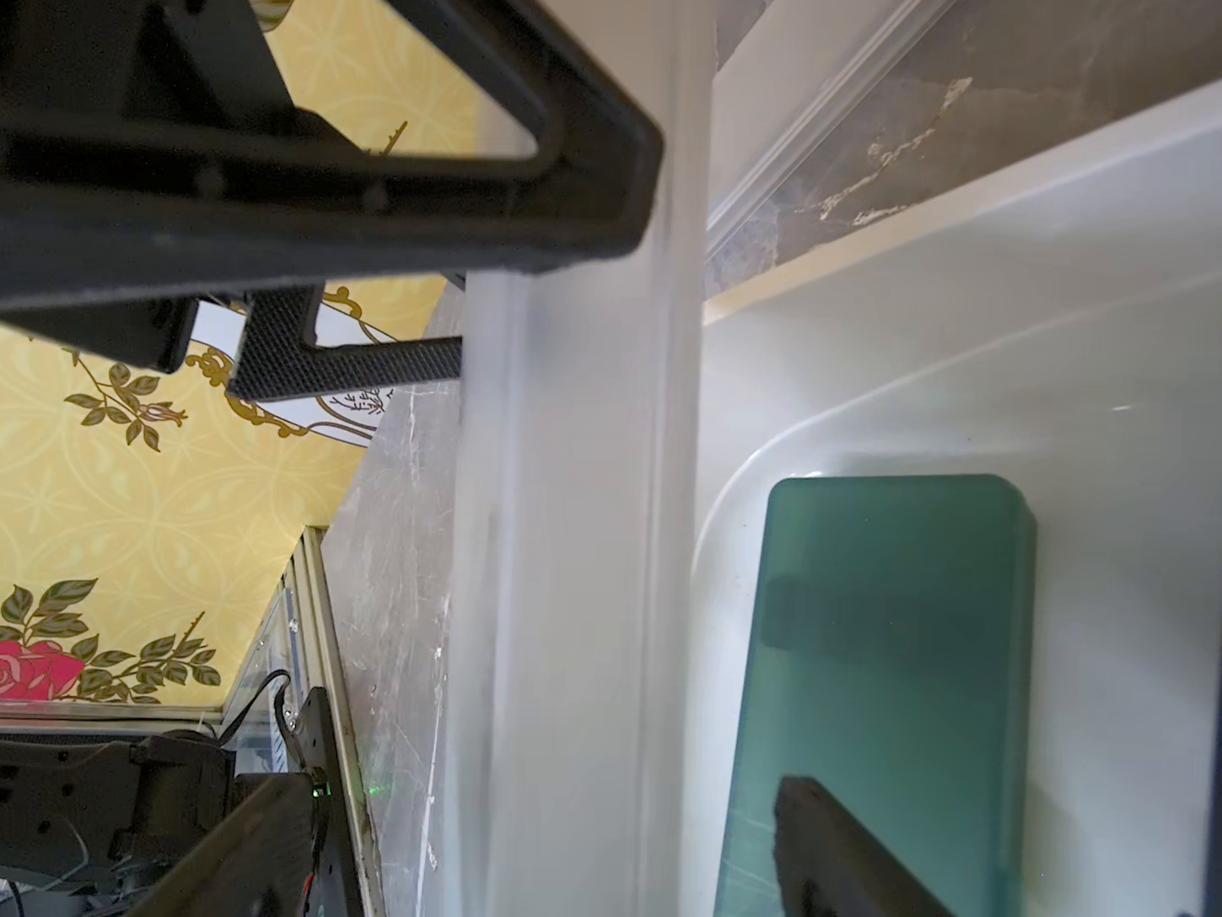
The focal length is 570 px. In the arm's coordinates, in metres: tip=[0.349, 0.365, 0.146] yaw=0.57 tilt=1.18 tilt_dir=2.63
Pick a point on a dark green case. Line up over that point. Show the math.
Dark green case: at (887, 672)
Where the gripper would land: (863, 811)
Offset right in the picture ~ 0.024 m
Offset up in the picture ~ 0.032 m
Picture right, in the arm's axes = (cos(yaw), sin(yaw)) = (cos(0.57), sin(0.57)) = (0.842, 0.540)
Picture up, in the arm's axes = (-sin(yaw), cos(yaw)) = (-0.540, 0.842)
Move = offset right * picture right + offset up * picture up = 0.024 * (0.842, 0.540) + 0.032 * (-0.540, 0.842) = (0.003, 0.040) m
Goal = tip + move = (0.349, 0.365) + (0.003, 0.040) = (0.352, 0.405) m
Length of the move = sqrt(0.003**2 + 0.040**2) = 0.040 m
Lined up to begin with (within 0.02 m)? 0.040 >= 0.02, so no
